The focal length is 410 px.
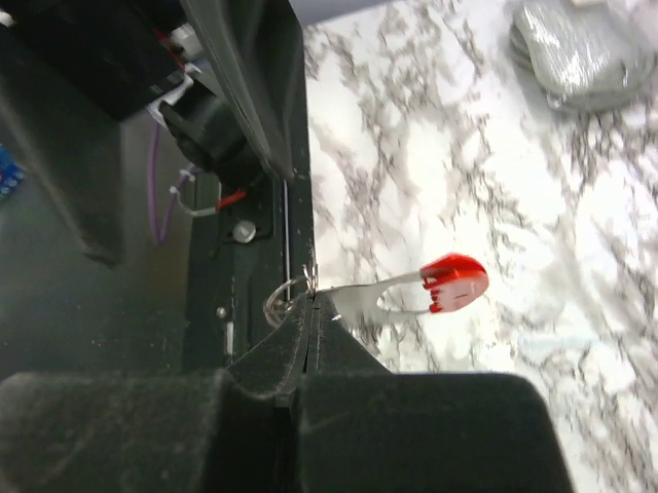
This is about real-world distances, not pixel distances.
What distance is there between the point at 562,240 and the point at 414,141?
7.80 inches

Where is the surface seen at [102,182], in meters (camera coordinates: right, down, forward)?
(-0.082, -0.024, 0.143)

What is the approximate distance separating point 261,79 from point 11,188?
738mm

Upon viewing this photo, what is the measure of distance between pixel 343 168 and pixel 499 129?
0.185 metres

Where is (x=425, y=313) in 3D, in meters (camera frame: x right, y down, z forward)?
(0.093, 0.065, 0.402)

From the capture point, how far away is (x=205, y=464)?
3.4 cm

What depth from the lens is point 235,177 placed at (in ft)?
1.620

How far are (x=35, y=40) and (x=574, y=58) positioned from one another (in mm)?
454

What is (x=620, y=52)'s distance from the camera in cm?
39.0

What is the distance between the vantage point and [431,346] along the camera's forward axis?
1.275 feet

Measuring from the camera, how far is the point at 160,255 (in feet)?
1.710

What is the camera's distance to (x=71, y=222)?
12.3cm

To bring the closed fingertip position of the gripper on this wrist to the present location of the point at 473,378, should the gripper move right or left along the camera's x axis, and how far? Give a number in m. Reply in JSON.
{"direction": "right", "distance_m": 0.018}

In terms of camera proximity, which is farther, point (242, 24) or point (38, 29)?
point (38, 29)

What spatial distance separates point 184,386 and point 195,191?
0.550 m

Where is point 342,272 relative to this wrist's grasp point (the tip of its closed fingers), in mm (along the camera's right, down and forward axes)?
(18, 7, 295)

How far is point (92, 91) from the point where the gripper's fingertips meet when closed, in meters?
0.123

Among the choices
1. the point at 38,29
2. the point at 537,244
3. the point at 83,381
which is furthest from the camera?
the point at 537,244

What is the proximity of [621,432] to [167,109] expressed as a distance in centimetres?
49.6

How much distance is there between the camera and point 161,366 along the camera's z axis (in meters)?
0.458

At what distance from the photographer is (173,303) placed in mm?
487

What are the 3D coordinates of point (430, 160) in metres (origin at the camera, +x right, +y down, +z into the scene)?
(0.114, -0.102, 0.468)

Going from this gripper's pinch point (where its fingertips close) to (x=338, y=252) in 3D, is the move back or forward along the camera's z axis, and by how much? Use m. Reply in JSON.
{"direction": "forward", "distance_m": 0.306}

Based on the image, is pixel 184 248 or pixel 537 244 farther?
pixel 184 248

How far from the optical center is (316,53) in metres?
0.591

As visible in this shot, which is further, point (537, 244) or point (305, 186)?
point (305, 186)

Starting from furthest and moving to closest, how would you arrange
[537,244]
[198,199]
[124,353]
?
[198,199] → [124,353] → [537,244]
